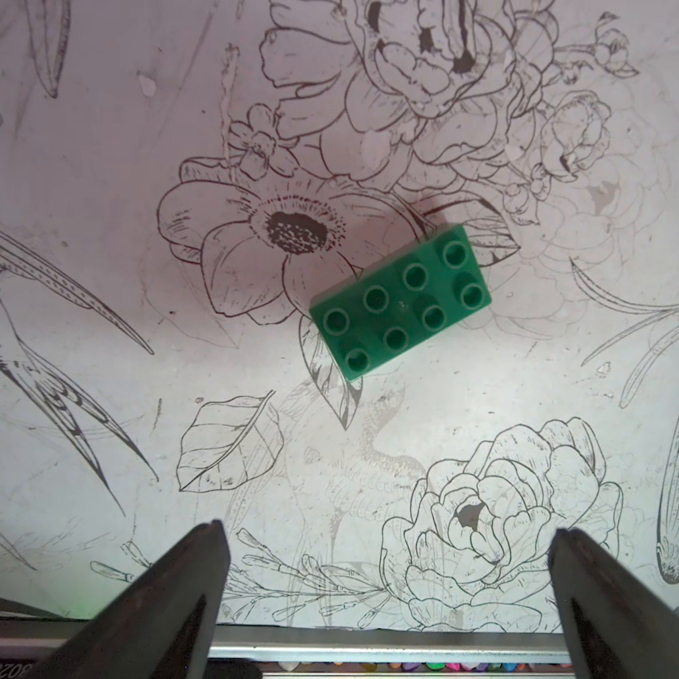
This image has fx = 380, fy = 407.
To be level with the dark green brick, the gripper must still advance 6.8 cm.
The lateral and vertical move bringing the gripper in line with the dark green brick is 0.2 cm to the right and 3.5 cm up.
